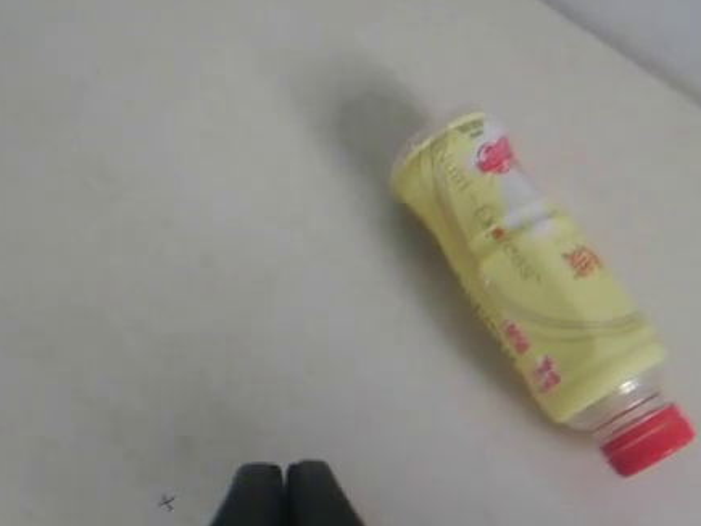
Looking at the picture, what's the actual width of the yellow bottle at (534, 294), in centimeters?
6 cm

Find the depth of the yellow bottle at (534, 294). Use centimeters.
39 cm

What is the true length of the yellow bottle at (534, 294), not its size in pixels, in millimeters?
197 mm

